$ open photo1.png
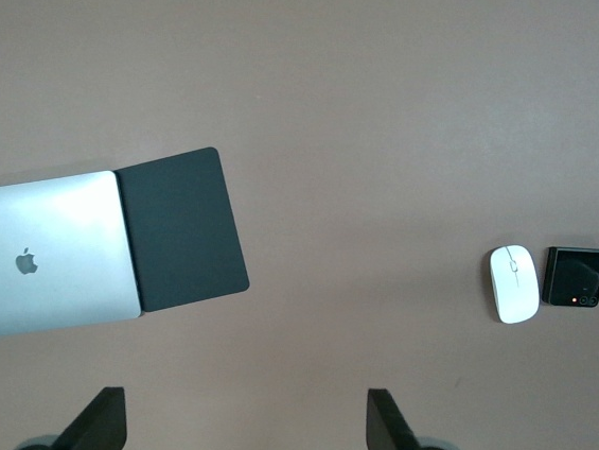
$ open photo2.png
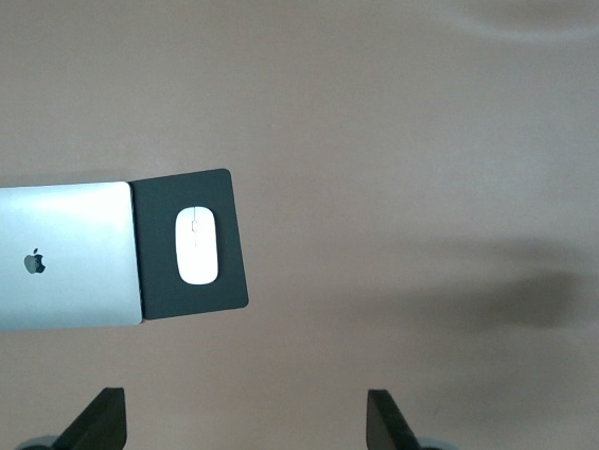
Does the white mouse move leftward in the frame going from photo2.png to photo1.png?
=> no
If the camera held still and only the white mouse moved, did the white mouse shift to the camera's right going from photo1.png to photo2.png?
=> no
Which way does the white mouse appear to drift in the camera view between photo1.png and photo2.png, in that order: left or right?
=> left
